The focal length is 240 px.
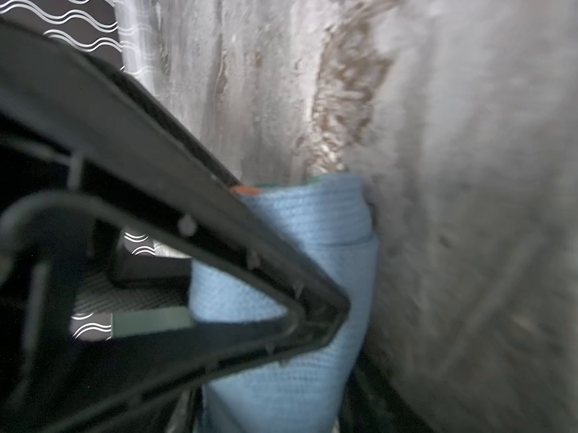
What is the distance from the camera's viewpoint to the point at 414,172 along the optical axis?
65 mm

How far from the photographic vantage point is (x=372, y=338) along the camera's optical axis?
3.38 inches

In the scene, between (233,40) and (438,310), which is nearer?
(438,310)

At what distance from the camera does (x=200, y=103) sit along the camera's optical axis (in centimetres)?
16.8

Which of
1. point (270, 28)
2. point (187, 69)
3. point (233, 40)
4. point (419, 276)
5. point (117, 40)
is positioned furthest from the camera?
point (117, 40)

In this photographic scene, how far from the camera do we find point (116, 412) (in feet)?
0.17

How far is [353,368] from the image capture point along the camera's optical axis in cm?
7.6

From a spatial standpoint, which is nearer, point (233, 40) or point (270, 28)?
point (270, 28)

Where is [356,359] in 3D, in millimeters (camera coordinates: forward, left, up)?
(78, -20, -40)

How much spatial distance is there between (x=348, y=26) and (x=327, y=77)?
1.4 centimetres

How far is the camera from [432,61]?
5.7 centimetres

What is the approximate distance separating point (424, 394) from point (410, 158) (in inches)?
2.45

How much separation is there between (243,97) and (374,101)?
0.251ft

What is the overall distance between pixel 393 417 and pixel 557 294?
0.04m

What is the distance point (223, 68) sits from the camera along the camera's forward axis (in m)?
0.13

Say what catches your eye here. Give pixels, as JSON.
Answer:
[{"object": "blue sock", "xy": [322, 224]}]

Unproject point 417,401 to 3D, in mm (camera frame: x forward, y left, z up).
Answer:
(77, -37, -50)

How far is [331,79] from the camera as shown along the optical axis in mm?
79
